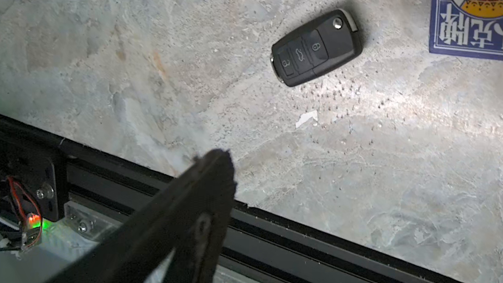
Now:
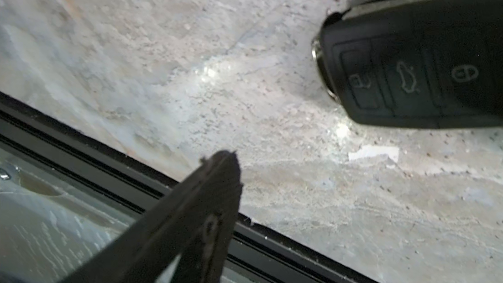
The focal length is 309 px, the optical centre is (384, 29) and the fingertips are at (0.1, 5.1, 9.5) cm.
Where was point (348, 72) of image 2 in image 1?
[281, 59]
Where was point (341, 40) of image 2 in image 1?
[278, 50]
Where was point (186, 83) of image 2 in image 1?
[216, 105]
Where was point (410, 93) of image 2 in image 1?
[302, 61]
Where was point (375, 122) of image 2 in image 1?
[294, 82]
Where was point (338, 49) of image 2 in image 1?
[277, 52]
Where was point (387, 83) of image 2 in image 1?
[294, 60]
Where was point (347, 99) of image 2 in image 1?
[282, 74]
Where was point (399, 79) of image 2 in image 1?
[297, 56]
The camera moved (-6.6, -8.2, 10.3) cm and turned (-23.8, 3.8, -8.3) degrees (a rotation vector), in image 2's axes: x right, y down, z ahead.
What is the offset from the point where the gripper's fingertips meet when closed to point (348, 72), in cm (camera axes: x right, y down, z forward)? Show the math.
In image 1: (281, 59)
Lens distortion: small
With the camera's turn undone = (281, 59) rotated by (23.8, -3.8, 8.3) degrees = (257, -92)
Parallax in y = -92 − 72 = -164 px
Pixels from centre = -92 − 29 = -121 px
Depth = (focal length × move down − pixels from centre × move ahead) / parallax = (309 × (-8.2) − (-121) × 10.3) / (-164) = (-2533.8 − (-1246.3)) / (-164) = -1287.5 / (-164) = 7.9 cm
Right of the camera = (x − centre x) × depth / focal length = (348 − 384) × 7.9 / 309 = -0.9 cm
Down from the camera = (y − centre y) × depth / focal length = (72 − 29) × 7.9 / 309 = 1.1 cm
From the fingertips = (right, down, depth) − fingertips = (-0.9, 1.1, 7.9) − (0.1, 5.1, 9.5) = (-1.0, -4.0, -1.6) cm
Is that point where the fingertips would close? no
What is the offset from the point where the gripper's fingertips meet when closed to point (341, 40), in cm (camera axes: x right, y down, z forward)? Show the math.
In image 1: (278, 50)
Lens distortion: small
With the camera's turn undone = (278, 50) rotated by (23.8, -3.8, 8.3) degrees = (253, -103)
Parallax in y = -103 − 40 = -143 px
Pixels from centre = -103 − 29 = -132 px
Depth = (focal length × move down − pixels from centre × move ahead) / parallax = (309 × (-8.2) − (-132) × 10.3) / (-143) = (-2533.8 − (-1359.6)) / (-143) = -1174.2 / (-143) = 8.2 cm
Right of the camera = (x − centre x) × depth / focal length = (341 − 384) × 8.2 / 309 = -1.1 cm
Down from the camera = (y − centre y) × depth / focal length = (40 − 29) × 8.2 / 309 = 0.3 cm
From the fingertips = (right, down, depth) − fingertips = (-1.1, 0.3, 8.2) − (0.1, 5.1, 9.5) = (-1.2, -4.8, -1.3) cm
Is that point where the fingertips would close? no
